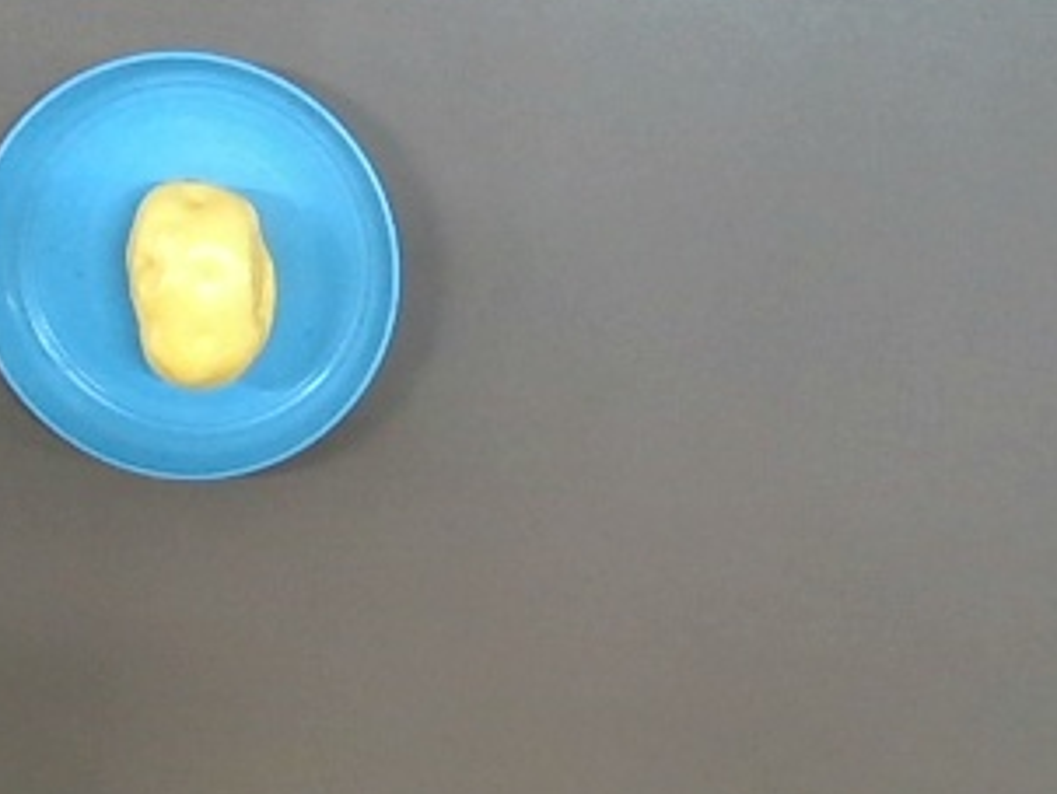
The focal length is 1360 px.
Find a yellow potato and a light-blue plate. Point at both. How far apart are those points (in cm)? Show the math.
Yellow potato: pixel (197, 267), depth ≈ 58.4 cm
Light-blue plate: pixel (145, 120), depth ≈ 62.0 cm
Difference in the image plane ≈ 7.6 cm
Depth difference = 62.0 - 58.4 = 3.6 cm
Total distance = √(difference in the image plane² + depth difference²) = √(7.6² + 3.6²) = 8.4 cm
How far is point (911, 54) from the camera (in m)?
0.606
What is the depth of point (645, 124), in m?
0.617
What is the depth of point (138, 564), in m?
0.672
